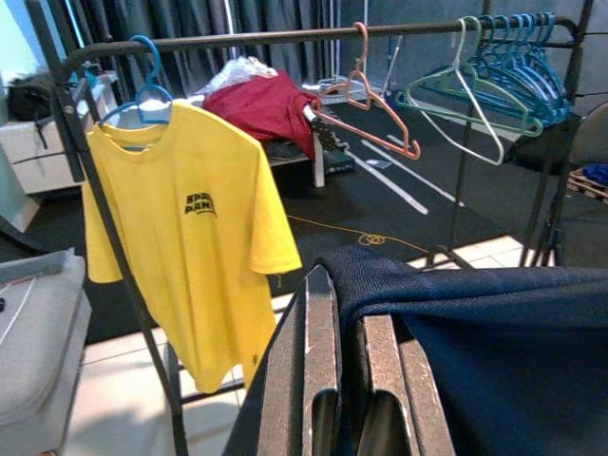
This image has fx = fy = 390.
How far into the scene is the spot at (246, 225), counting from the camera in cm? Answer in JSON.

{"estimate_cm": 60.9}

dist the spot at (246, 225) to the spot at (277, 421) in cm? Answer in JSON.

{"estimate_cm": 55.5}

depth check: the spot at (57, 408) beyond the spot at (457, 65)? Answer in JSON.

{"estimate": true}

